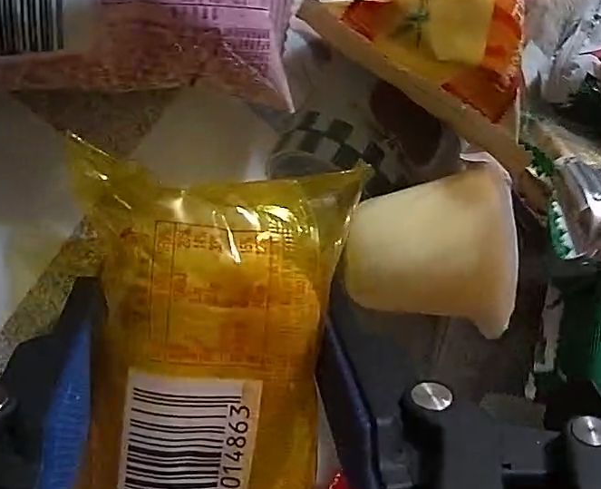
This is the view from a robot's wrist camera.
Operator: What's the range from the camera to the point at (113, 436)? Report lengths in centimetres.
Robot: 9.4 centimetres or so.
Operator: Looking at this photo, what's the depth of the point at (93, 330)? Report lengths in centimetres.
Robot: Roughly 9.7 centimetres.
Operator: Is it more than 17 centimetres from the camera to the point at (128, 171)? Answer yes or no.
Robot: no
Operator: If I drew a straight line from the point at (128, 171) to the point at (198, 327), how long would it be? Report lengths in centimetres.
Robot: Roughly 3.3 centimetres in a straight line.
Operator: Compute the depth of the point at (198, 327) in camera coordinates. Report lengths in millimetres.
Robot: Somewhere near 96 millimetres.
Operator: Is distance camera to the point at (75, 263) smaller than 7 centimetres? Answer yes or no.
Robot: no
